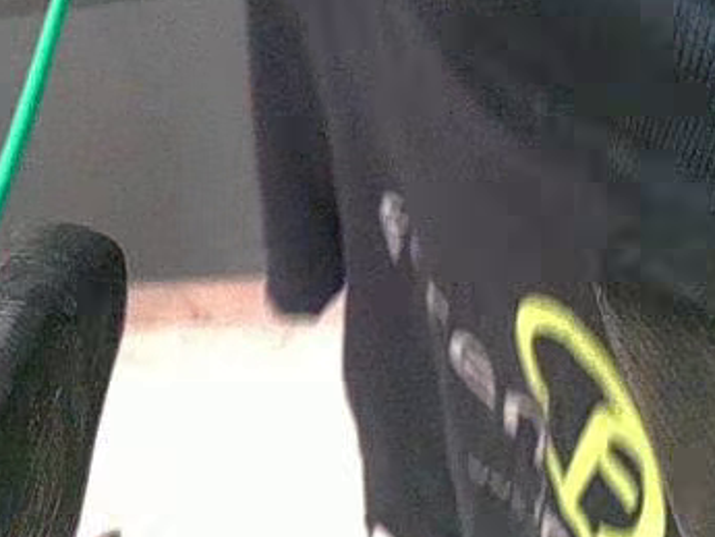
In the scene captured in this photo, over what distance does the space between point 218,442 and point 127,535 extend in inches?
5.43

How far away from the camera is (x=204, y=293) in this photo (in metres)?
1.108

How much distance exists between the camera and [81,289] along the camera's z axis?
8.1cm

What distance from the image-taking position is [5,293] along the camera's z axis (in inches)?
2.94

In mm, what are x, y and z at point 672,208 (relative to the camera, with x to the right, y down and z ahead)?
(39, -8, 108)

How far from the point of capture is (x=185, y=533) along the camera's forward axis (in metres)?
0.904

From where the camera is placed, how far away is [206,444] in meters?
0.968

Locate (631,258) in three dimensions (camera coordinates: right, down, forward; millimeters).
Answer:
(29, -1, 93)

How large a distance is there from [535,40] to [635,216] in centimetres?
2.7

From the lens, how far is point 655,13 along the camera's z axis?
100 millimetres

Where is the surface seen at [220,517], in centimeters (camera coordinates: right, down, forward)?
(-14.7, 26.4, 91.2)

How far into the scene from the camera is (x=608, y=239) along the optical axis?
10.7 centimetres

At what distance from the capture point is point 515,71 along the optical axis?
120 millimetres

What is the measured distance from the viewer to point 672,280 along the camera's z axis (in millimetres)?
86

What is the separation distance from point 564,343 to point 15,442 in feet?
0.403
